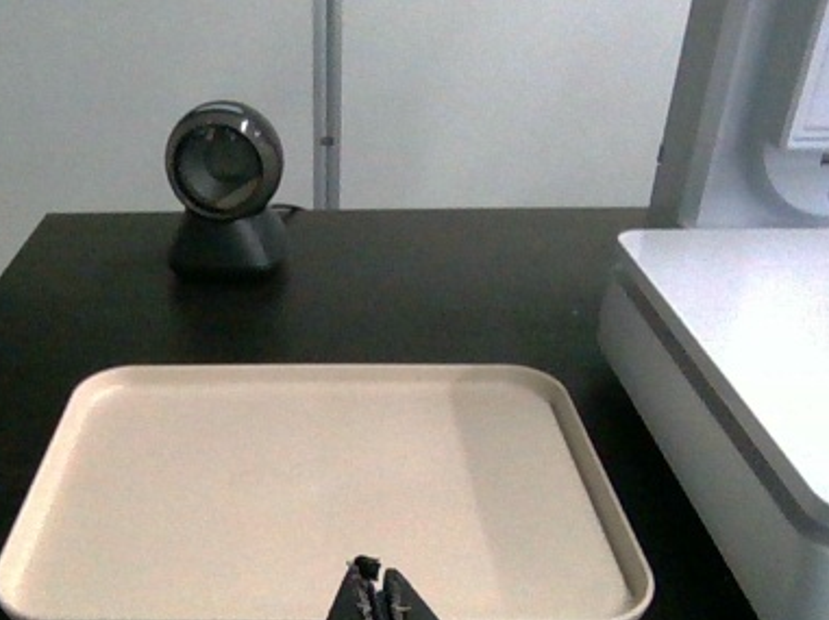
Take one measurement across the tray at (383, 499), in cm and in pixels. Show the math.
Physical span ≈ 30.4 cm
Opposite edges: (27, 499), (614, 499)
Span in pixels = 614 − 27 = 587 px
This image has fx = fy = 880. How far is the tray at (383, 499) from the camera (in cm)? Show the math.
Distance from the camera = focal length × physical span ÷ span in pixels = 880 × 30.4 ÷ 587 = 45.6 cm
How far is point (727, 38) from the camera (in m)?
0.57
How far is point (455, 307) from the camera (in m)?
0.66
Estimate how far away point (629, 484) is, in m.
0.47
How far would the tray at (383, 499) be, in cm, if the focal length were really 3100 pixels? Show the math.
Distance from the camera = focal length × physical span ÷ span in pixels = 3100 × 30.4 ÷ 587 = 160.5 cm
